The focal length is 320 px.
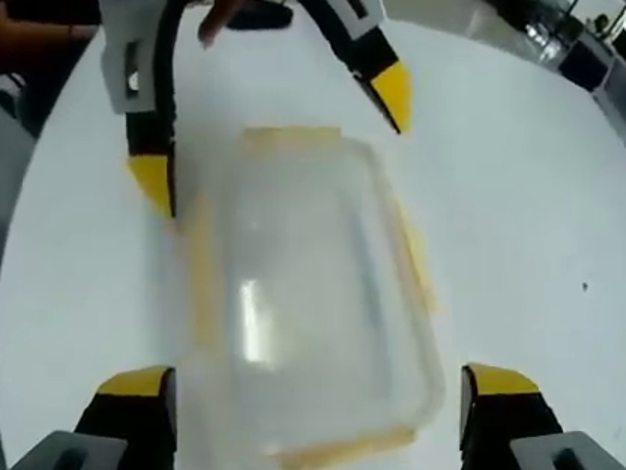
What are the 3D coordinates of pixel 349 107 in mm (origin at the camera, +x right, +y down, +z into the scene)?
(38, -134, 314)

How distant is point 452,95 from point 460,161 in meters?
0.130

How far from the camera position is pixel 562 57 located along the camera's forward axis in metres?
2.705

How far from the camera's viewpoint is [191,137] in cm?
25.9

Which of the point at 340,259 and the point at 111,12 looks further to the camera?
the point at 340,259

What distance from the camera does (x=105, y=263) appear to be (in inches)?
7.79

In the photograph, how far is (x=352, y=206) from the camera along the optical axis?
0.258 metres

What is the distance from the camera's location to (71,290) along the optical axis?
0.599 feet

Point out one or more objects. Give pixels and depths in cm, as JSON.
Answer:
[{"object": "container", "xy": [311, 302], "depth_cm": 21.7}]

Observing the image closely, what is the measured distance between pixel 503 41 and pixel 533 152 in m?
3.313

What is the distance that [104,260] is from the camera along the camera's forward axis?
198 mm

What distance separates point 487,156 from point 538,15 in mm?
4900

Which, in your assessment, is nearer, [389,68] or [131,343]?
[389,68]

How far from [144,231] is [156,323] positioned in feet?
0.229

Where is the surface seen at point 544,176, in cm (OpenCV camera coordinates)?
(31.5, -7.5, 34.4)

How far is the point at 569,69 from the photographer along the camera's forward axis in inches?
82.66

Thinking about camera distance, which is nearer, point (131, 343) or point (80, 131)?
point (131, 343)

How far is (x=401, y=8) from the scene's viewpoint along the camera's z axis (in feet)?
7.037
